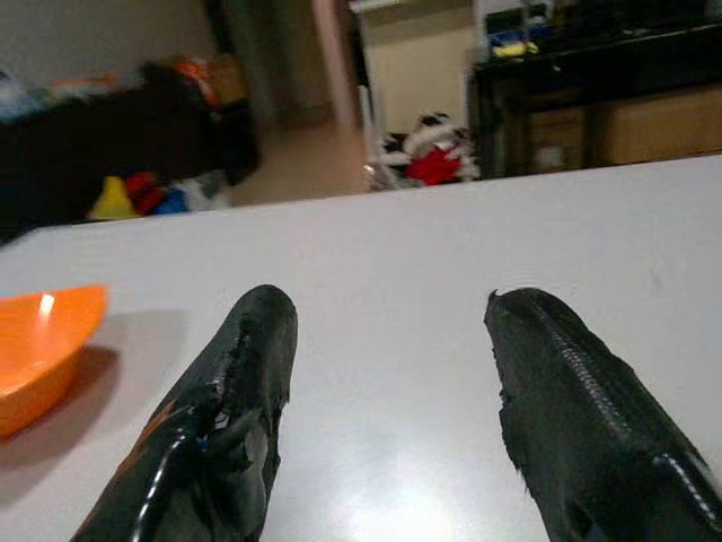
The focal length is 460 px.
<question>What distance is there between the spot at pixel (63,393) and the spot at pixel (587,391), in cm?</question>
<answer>39.5 centimetres</answer>
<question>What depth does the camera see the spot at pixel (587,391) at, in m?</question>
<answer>0.065 metres</answer>
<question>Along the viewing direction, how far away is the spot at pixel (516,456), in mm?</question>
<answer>89 millimetres</answer>
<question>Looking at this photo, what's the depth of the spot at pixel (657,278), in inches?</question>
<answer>13.8 inches</answer>
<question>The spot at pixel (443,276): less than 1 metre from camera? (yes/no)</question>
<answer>Yes</answer>
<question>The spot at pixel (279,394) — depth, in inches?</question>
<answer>3.1 inches</answer>
